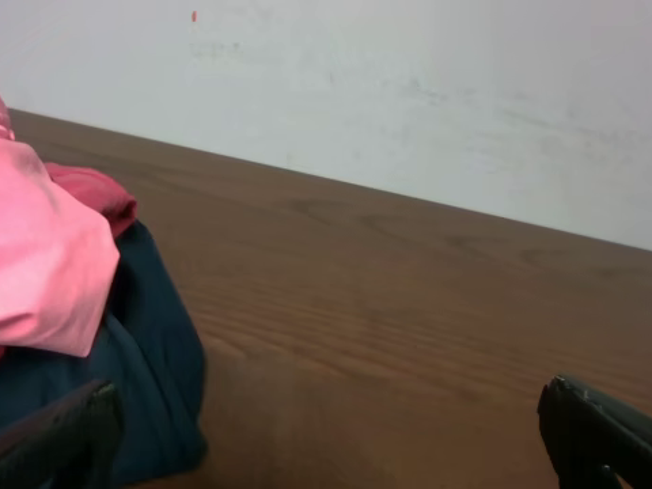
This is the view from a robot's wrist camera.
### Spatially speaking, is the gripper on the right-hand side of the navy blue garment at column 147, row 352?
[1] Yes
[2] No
[1]

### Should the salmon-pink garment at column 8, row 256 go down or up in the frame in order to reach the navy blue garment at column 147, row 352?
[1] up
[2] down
[2]

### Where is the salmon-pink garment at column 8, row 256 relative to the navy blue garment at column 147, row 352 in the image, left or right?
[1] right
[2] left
[2]

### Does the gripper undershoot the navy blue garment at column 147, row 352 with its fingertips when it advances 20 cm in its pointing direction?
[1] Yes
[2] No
[2]

